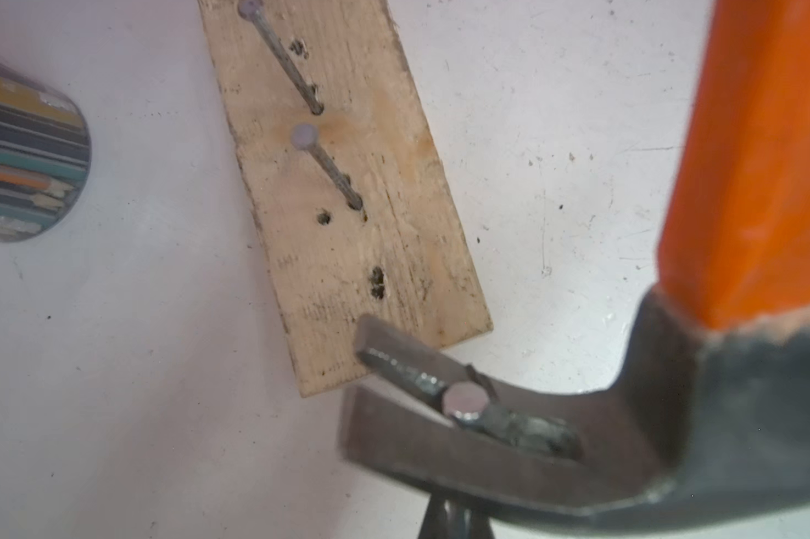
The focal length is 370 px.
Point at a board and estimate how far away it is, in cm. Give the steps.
Pixel: (384, 262)
Edge pixels: (248, 191), (433, 142)
Apparent size = √((433 − 248)² + (191 − 142)²) = 191 px
Actual size ≈ 7.8 cm
Distance = focal length × actual size / apparent size = 370 × 7.8 / 191 = 15.1 cm
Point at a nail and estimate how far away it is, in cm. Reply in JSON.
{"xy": [249, 6], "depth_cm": 11.0}
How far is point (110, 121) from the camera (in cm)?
20.3
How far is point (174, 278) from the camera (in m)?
0.192
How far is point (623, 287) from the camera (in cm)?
17.4
